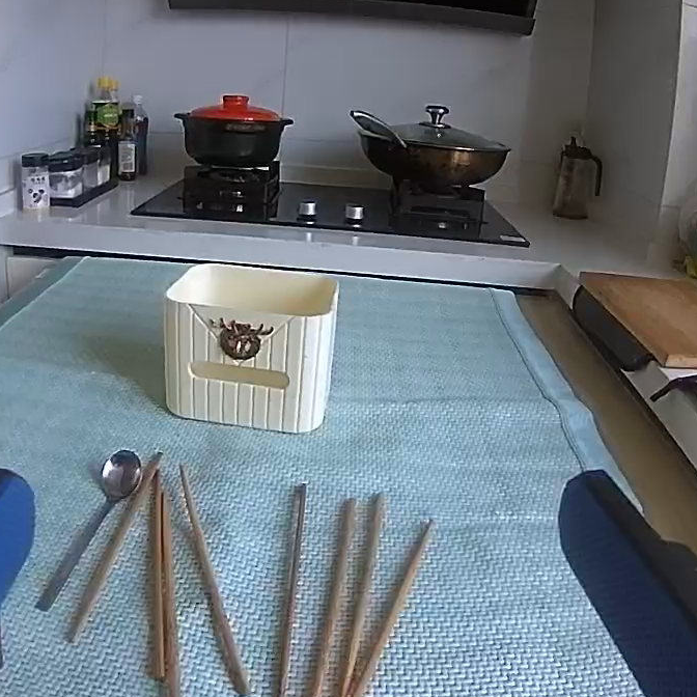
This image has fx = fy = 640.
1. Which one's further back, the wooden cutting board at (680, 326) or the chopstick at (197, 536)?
wooden cutting board
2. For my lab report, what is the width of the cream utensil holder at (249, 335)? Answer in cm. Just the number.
16.1
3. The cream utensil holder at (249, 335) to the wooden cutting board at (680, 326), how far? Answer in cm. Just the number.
55.7
